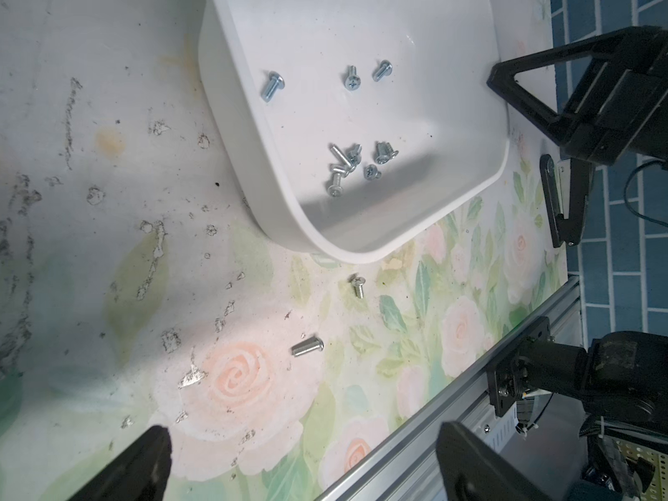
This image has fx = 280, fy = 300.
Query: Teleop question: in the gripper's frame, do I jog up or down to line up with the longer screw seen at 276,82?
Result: Move the gripper up.
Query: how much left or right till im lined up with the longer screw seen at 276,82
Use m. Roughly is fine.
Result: Should be 0.02 m left.
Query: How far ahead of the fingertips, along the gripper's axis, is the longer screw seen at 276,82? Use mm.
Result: Estimated 150 mm.
